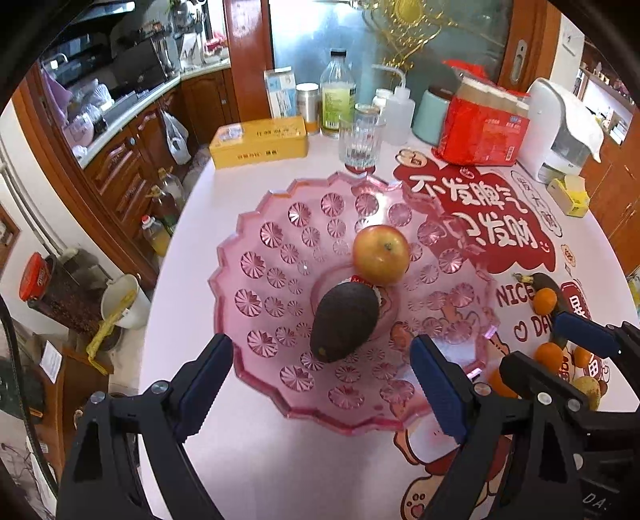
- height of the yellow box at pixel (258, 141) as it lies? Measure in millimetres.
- ~50mm
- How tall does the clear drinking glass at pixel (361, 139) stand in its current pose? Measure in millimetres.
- ~81mm
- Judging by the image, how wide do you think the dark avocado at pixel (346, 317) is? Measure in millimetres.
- ~52mm
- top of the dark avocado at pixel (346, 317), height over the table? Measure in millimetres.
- ~60mm
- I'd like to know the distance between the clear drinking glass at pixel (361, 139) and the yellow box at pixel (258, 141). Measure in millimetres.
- ~181mm
